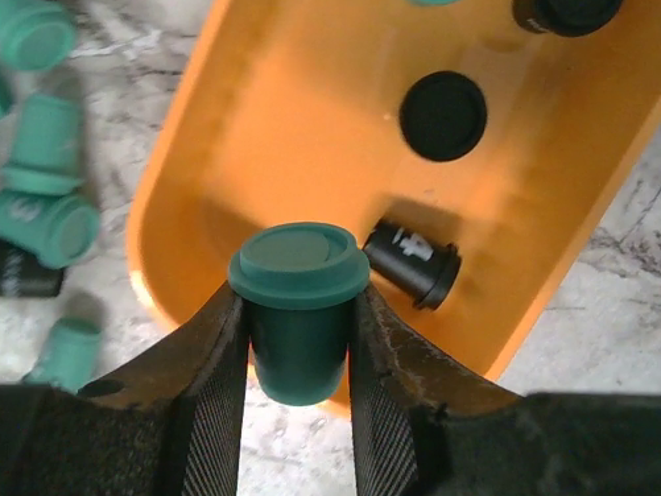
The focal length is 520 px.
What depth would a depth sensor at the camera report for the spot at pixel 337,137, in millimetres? Its depth is about 253 mm.
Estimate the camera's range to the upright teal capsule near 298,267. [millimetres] It's about 121 mm away.
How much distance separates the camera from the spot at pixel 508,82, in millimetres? 247 mm.
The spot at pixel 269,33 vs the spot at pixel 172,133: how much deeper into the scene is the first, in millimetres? The spot at pixel 269,33 sits 46 mm further back.
